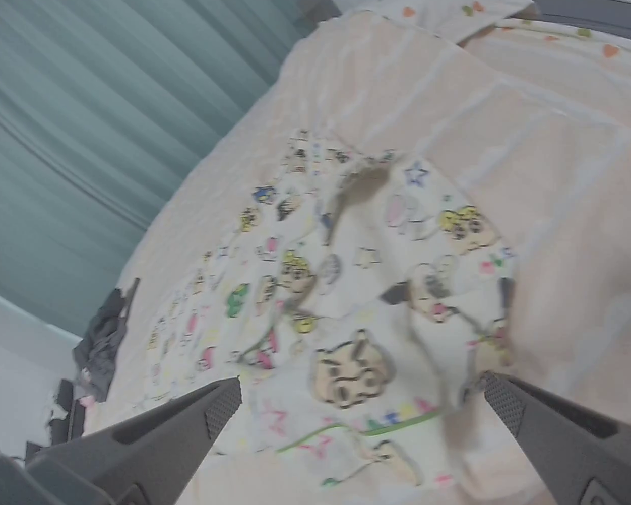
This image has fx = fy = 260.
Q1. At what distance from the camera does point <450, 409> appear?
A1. 117 millimetres

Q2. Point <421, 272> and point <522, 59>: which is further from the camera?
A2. point <522, 59>

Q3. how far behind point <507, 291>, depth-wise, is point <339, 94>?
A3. 220 millimetres

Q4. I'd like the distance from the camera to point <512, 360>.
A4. 110 millimetres

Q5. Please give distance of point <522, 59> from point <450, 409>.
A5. 405 millimetres

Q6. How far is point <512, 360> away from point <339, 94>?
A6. 383 millimetres

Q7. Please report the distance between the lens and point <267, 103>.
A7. 931 millimetres

